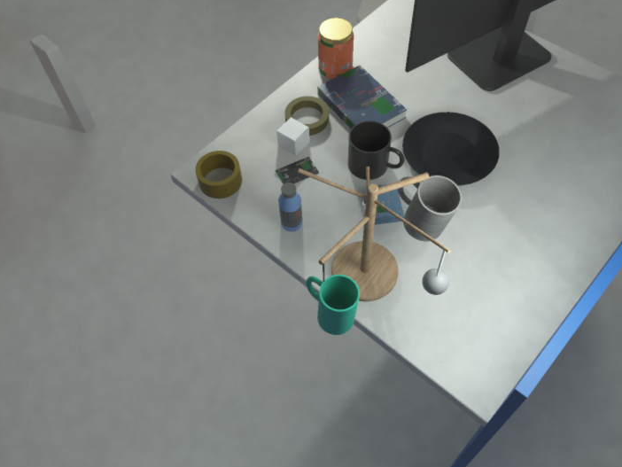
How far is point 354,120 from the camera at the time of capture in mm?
1423

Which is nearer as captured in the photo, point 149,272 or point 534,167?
point 534,167

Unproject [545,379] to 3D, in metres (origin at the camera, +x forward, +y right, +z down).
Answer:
(2.047, 0.780, 0.487)

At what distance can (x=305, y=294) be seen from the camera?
7.345ft

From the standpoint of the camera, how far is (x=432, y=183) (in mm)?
1052

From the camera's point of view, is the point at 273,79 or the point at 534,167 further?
the point at 273,79

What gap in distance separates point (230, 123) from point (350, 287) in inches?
70.30

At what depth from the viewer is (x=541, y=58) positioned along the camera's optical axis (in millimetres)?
1536

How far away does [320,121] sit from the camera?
1426mm

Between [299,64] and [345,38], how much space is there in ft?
4.915

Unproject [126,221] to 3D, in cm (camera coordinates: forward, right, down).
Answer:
(243.2, -73.6, -4.6)

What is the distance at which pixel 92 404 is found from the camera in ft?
6.695

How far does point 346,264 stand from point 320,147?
12.70 inches

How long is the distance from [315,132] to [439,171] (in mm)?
298

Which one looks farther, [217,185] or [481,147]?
[481,147]

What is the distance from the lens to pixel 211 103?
9.073 feet

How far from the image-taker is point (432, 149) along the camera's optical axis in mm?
1398
